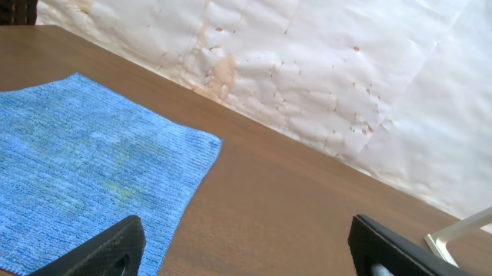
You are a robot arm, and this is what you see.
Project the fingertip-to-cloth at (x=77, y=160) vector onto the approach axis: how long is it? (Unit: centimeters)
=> 17.4 centimetres
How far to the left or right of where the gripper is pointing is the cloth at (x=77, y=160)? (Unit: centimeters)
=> left by 21.2 centimetres
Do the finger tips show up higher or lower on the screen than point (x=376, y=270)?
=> higher
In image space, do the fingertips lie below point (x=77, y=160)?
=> yes
